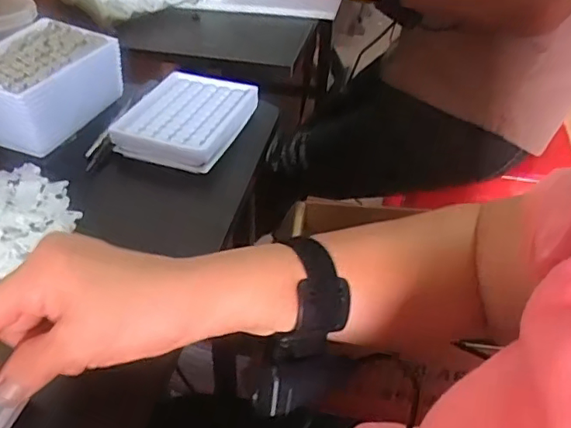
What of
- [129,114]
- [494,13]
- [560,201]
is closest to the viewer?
[560,201]

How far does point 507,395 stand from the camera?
23.1cm

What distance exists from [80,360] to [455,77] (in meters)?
0.763

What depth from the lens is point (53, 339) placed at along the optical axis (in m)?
0.268

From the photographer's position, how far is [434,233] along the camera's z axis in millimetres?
382

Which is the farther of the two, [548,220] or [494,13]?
[494,13]

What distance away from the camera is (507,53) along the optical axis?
0.819m

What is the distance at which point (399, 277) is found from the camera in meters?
0.354

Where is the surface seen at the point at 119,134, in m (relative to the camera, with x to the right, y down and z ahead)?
(-0.149, -0.072, 0.498)

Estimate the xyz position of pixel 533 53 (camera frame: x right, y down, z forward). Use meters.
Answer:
(0.346, -0.225, 0.808)

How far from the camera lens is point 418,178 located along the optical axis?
40.28 inches

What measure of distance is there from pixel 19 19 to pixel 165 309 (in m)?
0.422

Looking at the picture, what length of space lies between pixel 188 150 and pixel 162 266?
0.675ft

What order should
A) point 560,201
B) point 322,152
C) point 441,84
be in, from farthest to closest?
point 322,152 > point 441,84 > point 560,201

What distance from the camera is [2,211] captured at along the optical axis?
0.436 meters

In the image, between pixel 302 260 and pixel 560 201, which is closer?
pixel 560 201

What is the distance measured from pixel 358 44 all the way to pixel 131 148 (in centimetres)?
216.3

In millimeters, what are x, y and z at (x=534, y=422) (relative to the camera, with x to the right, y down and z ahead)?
(91, 77, 212)

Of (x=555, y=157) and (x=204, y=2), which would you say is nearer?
(x=204, y=2)

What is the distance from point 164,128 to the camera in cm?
51.6

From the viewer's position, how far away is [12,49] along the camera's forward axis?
51.0 centimetres

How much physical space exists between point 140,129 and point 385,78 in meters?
0.592

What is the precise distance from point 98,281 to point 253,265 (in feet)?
0.295
